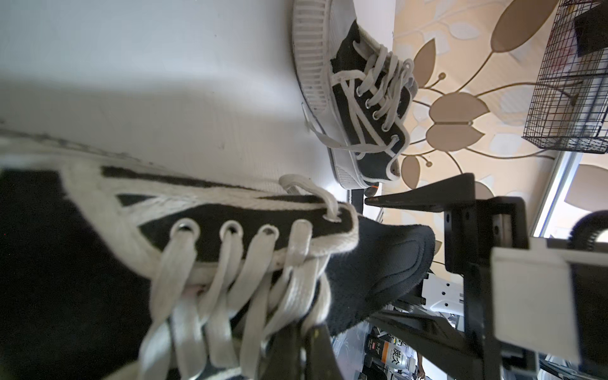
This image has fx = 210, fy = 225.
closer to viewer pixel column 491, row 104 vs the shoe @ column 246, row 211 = The shoe @ column 246, row 211.
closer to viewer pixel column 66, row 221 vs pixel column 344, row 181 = Pixel column 66, row 221.
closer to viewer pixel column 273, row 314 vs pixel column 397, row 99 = Pixel column 273, row 314.
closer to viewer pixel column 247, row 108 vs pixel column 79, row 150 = Pixel column 79, row 150.
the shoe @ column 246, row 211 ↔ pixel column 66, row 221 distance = 0.053 metres.
